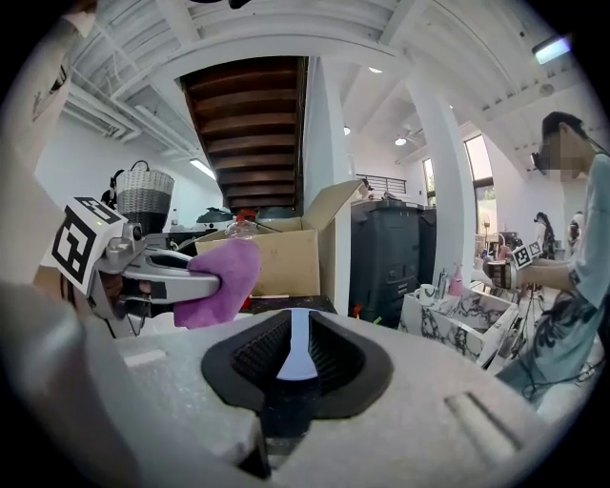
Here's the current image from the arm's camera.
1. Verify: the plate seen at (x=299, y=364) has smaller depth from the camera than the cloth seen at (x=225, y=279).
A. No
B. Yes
A
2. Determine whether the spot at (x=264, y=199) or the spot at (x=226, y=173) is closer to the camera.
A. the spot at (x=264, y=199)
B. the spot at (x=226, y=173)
B
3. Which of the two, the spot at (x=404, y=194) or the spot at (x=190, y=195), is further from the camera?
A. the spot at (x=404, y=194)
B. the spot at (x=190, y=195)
A
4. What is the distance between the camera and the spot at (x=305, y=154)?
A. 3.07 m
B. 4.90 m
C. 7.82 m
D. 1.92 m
D
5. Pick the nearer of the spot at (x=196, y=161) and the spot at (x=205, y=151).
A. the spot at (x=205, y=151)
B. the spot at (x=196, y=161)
A
